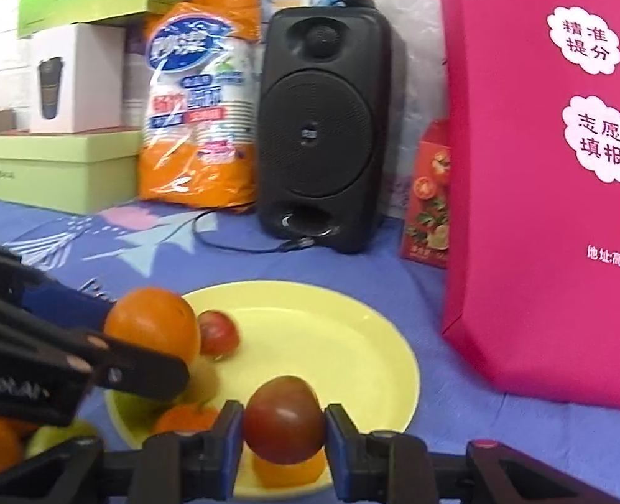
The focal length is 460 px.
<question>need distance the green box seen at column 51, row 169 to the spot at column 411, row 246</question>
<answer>41.4 centimeters</answer>
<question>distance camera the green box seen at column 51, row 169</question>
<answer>It's roughly 48.3 centimeters from the lens.</answer>
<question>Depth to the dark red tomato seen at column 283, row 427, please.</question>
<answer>It's about 12.2 centimeters away.</answer>
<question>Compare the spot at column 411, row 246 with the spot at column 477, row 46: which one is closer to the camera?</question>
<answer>The spot at column 477, row 46 is closer.</answer>
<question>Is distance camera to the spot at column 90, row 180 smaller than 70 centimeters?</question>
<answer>yes</answer>
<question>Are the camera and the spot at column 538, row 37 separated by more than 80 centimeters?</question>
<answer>no</answer>
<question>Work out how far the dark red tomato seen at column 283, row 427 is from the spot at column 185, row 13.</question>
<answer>Around 49.7 centimeters, point to point.</answer>
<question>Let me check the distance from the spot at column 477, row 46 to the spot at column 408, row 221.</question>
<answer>About 17.2 centimeters, straight-line.</answer>
